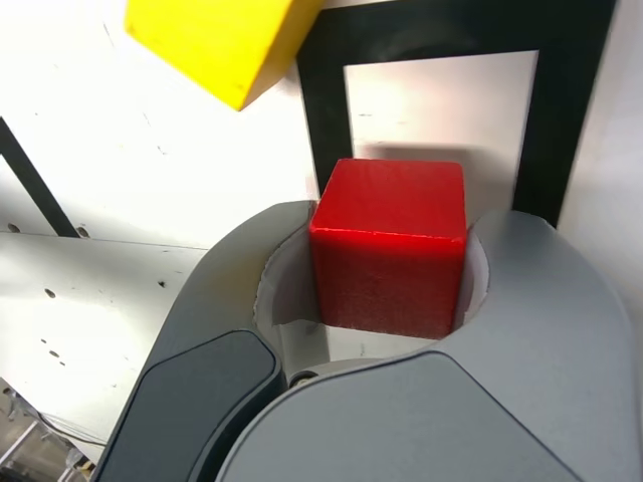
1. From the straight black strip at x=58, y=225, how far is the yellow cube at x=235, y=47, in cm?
approximately 21.1 centimetres
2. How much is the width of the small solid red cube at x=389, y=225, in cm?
approximately 3.9 centimetres
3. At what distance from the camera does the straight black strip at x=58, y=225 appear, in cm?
approximately 25.2 centimetres
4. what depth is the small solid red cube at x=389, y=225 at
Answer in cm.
approximately 10.1 centimetres
